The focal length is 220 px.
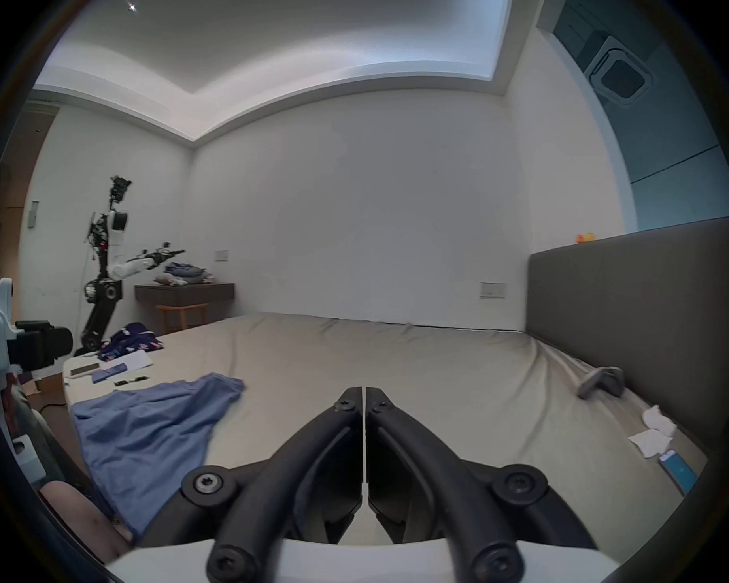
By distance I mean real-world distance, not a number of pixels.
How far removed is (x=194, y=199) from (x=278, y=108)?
1.267m

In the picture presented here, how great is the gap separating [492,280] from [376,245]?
787mm

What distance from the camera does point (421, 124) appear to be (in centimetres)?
130.2

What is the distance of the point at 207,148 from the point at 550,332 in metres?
3.345

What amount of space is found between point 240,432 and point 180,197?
266.5cm

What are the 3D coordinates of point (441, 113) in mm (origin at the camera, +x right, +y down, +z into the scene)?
(572, -1326, 1259)

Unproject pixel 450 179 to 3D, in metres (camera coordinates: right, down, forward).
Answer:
(0.568, -0.743, 1.295)

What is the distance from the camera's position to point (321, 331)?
119.2cm

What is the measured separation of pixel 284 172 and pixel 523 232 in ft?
5.902

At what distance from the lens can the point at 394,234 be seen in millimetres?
1404

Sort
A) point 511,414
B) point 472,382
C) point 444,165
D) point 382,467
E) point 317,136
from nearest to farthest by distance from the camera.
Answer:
1. point 382,467
2. point 511,414
3. point 472,382
4. point 444,165
5. point 317,136

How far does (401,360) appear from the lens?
0.814 meters

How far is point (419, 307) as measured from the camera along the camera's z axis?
1.398 m

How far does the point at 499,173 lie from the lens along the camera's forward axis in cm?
121.0

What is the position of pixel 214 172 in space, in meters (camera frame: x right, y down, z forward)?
(-1.506, -1.203, 1.727)

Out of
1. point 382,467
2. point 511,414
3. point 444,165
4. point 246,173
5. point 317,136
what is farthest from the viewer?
point 246,173

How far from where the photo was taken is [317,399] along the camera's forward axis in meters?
0.525

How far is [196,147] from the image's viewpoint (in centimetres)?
177.4

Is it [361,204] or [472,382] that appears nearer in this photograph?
[472,382]

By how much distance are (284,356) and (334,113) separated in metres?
1.800

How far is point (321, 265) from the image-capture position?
1530 millimetres

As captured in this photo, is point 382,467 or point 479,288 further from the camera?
point 479,288
